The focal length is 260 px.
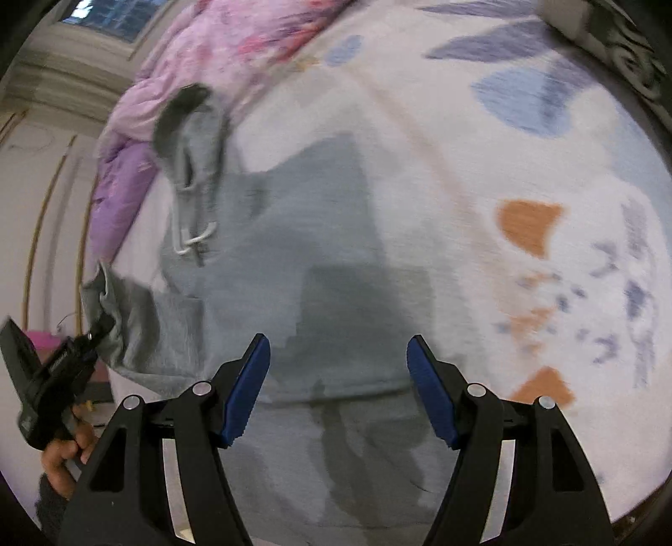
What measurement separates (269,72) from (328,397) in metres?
0.439

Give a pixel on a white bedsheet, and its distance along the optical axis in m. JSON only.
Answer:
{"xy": [525, 159], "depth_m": 0.140}

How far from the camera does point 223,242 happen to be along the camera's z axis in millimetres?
305

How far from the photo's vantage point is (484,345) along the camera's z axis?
0.151 metres

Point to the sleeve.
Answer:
(126, 311)

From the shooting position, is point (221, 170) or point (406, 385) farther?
point (221, 170)

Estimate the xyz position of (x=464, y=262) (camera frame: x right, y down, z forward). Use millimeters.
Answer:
(89, -8, 163)

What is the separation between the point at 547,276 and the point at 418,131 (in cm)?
15.4

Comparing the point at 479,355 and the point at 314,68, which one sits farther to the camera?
the point at 314,68

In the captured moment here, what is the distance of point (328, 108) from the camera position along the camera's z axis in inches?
9.60

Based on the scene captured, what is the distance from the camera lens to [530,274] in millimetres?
138

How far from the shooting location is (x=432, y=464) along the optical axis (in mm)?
153

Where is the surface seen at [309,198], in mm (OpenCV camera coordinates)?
(-25, -73, 240)

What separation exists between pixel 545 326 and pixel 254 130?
0.394 meters

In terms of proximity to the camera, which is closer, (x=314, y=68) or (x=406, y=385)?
(x=406, y=385)

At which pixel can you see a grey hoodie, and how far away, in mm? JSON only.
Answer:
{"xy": [311, 235], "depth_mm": 234}

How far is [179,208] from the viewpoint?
400 mm

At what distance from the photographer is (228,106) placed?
1.113 feet

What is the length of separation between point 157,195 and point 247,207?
0.393 m

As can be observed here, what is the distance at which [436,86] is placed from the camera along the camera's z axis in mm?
181
